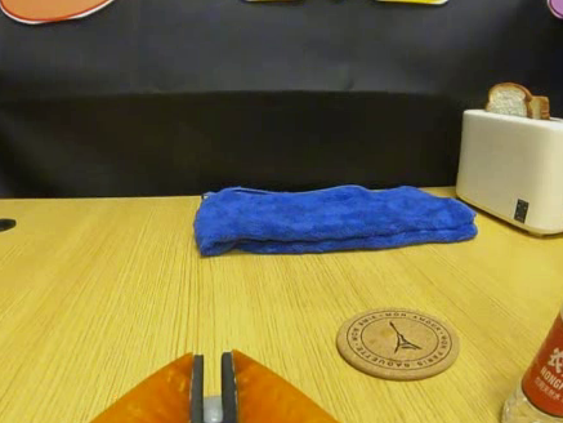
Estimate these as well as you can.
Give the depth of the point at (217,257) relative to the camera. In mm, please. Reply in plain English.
Measured from the camera, the point at (217,257) is 429 millimeters away.
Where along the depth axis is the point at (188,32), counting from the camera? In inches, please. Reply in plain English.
Relative to the camera, the point at (188,32) sits at a depth of 21.9 inches.
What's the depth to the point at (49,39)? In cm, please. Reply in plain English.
Looking through the camera, the point at (49,39) is about 53.9 centimeters away.
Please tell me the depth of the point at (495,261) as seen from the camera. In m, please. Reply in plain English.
The point at (495,261) has a depth from the camera of 0.413 meters.
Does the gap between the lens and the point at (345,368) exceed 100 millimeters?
Yes.
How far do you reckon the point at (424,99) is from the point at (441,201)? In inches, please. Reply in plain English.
Going straight from the point at (424,99) to the point at (441,201) covers 8.1 inches.
